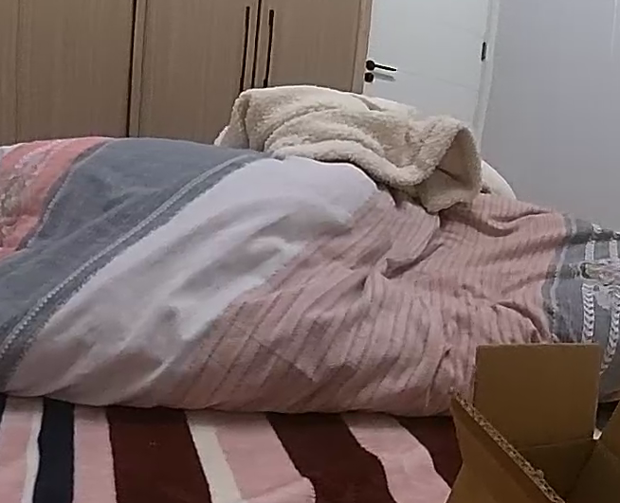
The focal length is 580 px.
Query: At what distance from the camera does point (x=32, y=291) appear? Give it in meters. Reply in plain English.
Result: Around 0.52 metres.
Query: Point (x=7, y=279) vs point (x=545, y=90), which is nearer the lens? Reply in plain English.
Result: Pretty sure it's point (x=7, y=279).
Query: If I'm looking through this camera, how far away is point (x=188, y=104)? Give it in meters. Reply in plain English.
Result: Approximately 2.09 metres.
